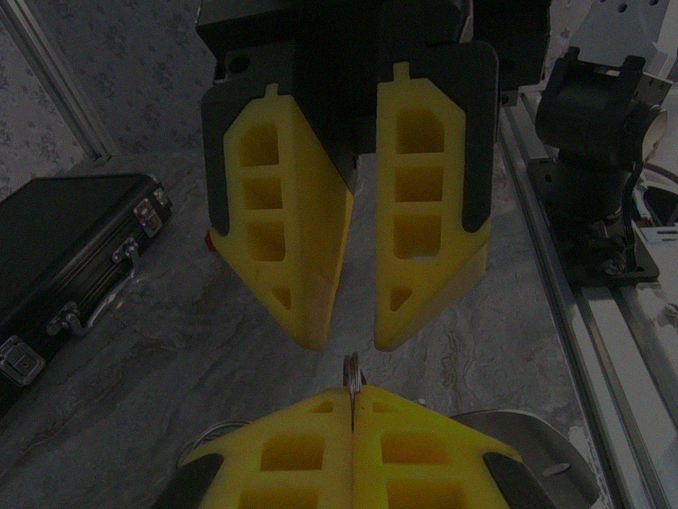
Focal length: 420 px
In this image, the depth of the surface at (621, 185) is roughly three hundred sixty-two millimetres.
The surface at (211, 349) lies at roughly three hundred sixty-seven millimetres from the camera.
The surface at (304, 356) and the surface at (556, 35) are five hundred sixty-eight millimetres apart.
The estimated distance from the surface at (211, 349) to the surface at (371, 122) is two hundred eighty-nine millimetres.
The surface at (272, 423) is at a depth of seventy-four millimetres.
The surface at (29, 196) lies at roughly five hundred three millimetres from the camera.
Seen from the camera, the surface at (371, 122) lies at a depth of one hundred forty-one millimetres.
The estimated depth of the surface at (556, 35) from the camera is five hundred eighty-two millimetres.
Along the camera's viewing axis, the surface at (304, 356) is three hundred forty-five millimetres out.
